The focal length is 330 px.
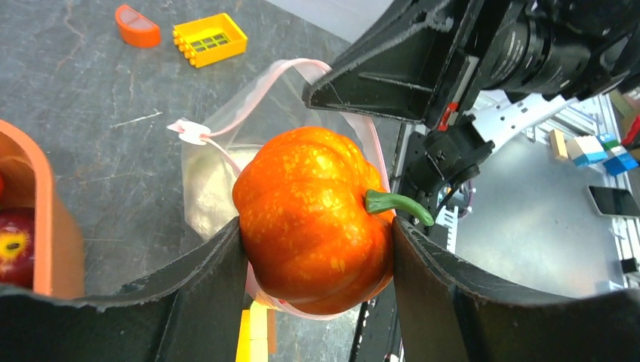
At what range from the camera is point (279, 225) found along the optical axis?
0.373 ft

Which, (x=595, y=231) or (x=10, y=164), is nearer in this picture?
(x=10, y=164)

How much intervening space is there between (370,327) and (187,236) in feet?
0.883

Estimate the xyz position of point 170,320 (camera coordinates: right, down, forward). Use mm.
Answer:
(-29, 26, 61)

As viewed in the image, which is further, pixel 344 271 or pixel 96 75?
pixel 96 75

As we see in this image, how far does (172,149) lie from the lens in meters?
0.458

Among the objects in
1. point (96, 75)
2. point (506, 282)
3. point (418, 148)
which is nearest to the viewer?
point (506, 282)

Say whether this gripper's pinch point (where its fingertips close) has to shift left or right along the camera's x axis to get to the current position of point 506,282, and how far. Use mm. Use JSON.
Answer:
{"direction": "right", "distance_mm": 45}

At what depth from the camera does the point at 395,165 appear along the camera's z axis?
576 millimetres

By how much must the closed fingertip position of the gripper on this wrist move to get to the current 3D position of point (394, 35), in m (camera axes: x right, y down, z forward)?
(0.042, -0.104, 0.039)

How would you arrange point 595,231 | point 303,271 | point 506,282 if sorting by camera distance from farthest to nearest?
point 595,231 > point 303,271 > point 506,282

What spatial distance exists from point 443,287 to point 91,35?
0.626 m

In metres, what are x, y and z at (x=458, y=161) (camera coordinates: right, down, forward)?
(0.182, -0.028, 0.444)

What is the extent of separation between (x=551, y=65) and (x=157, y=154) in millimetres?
451

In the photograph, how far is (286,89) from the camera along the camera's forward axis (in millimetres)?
205

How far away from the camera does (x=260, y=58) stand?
586 mm

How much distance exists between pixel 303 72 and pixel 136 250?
1.057ft

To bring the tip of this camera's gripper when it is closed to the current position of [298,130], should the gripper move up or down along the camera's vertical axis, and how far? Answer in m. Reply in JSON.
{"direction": "up", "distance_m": 0.040}

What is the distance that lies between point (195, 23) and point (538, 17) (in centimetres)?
50.4

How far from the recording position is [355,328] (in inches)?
17.12

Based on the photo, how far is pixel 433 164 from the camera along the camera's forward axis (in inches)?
19.56

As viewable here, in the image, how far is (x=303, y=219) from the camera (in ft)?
0.368

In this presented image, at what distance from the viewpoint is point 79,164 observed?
1.345 ft

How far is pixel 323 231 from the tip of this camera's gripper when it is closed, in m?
0.036

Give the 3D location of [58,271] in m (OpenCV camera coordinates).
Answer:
(-0.196, 0.066, 0.237)

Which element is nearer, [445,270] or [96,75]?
[445,270]

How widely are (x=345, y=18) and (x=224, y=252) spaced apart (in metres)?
0.691
